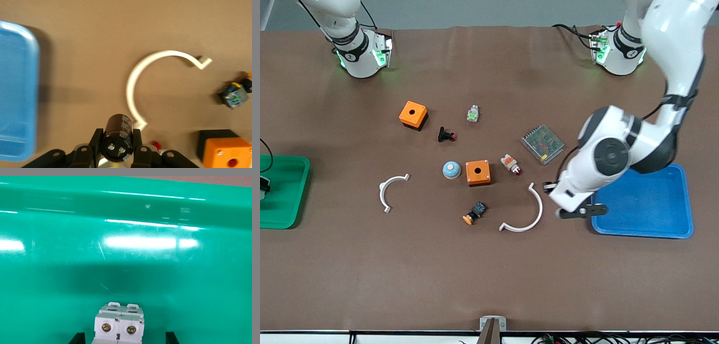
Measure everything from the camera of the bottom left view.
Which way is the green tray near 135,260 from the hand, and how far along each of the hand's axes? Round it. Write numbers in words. One centimetre to the right; eight centimetres up; zero centimetres back.
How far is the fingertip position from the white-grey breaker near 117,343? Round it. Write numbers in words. Five centimetres.
